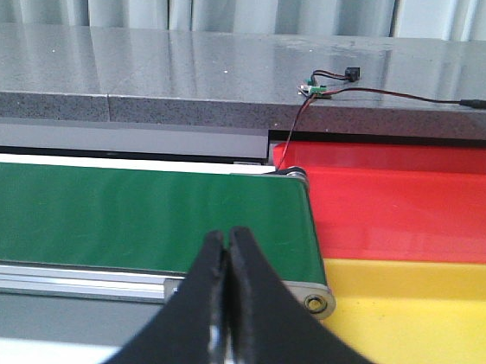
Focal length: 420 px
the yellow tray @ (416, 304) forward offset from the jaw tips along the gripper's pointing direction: 7.7 inches.
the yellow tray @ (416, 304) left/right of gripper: Right.
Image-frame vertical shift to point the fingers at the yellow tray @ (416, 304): Down.
